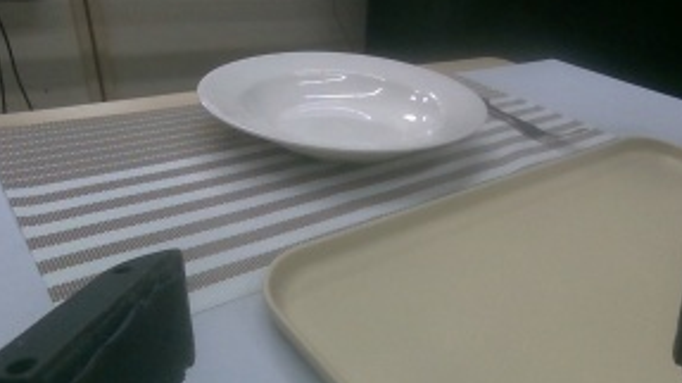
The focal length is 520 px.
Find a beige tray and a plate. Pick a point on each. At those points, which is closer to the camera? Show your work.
Beige tray: at (478, 312), depth: about 23.7 cm
Plate: at (350, 108), depth: about 43.8 cm
Compare the depths: 23.7 < 43.8
Closer to the camera: beige tray
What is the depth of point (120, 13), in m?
1.326
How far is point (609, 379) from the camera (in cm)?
21.0
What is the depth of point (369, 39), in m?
1.648
